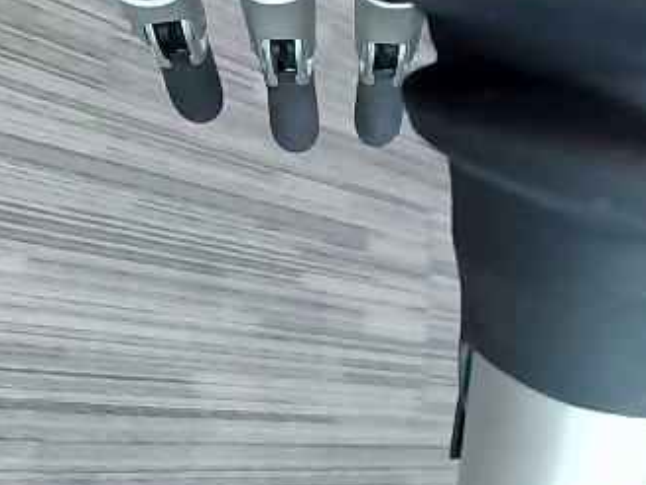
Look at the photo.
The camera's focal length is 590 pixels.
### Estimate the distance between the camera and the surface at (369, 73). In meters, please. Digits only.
0.161

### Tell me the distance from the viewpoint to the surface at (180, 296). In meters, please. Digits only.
0.652

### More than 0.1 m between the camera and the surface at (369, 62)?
Yes

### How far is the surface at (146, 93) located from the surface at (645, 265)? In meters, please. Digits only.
0.660

